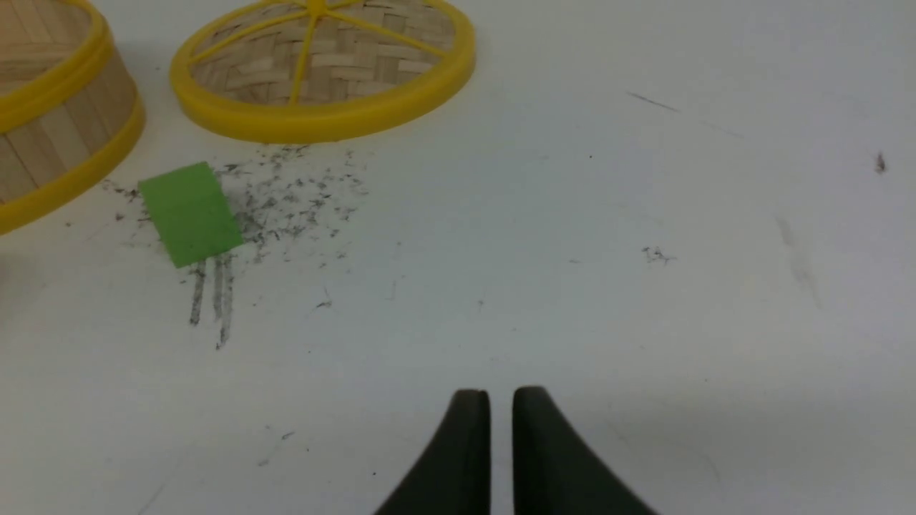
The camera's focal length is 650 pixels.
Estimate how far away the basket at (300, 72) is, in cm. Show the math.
Actual size ≈ 18.1 cm
Edge pixels: (171, 71), (471, 71)
Apparent size = 471 - 171 = 300 px
Depth = focal length · actual size / apparent size = 650 · 18.1 / 300 = 39.2 cm
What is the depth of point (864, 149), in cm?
32.6
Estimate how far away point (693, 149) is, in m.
0.335
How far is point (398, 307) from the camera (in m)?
0.272
